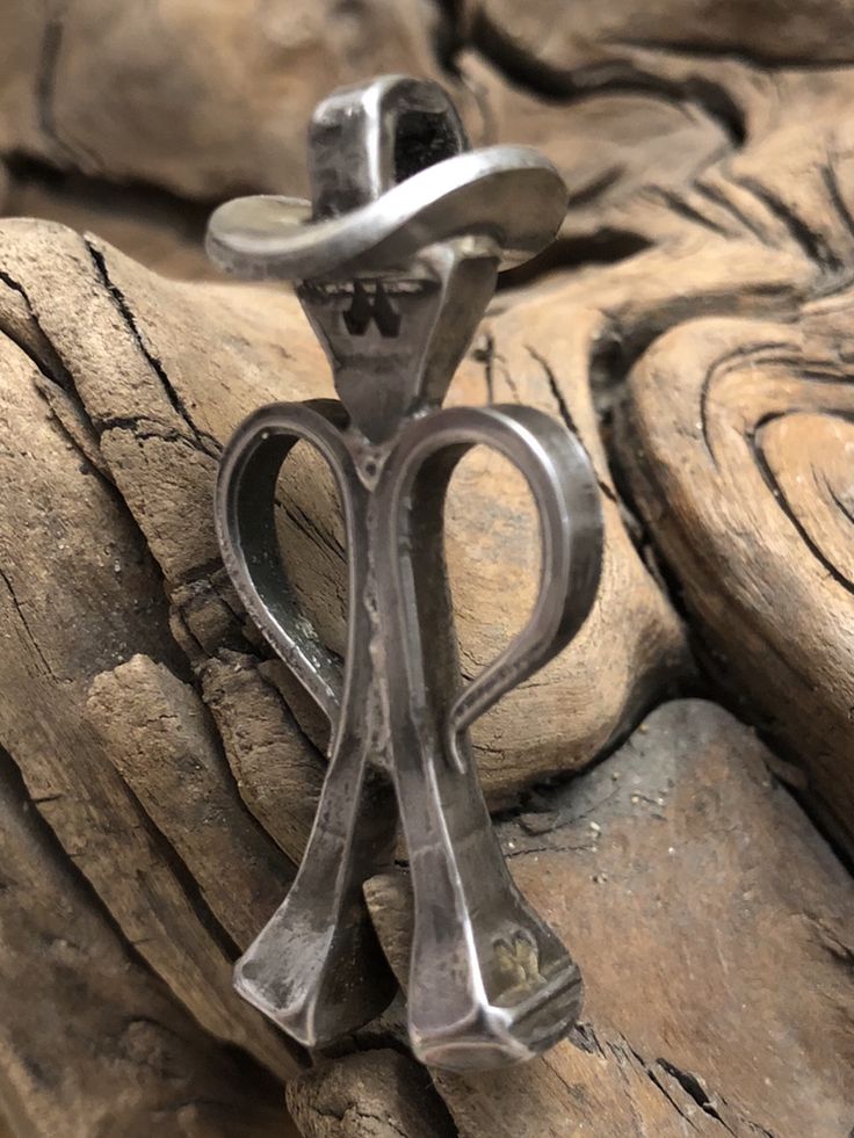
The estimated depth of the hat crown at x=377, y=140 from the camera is 3.1 in.
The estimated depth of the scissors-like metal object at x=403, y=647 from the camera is 3.2 in.
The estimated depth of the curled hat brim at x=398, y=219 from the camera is 2.9 in.
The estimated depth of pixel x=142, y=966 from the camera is 3.9 in.
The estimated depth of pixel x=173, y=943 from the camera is 3.8 in.
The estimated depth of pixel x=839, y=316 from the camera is 4.8 in.
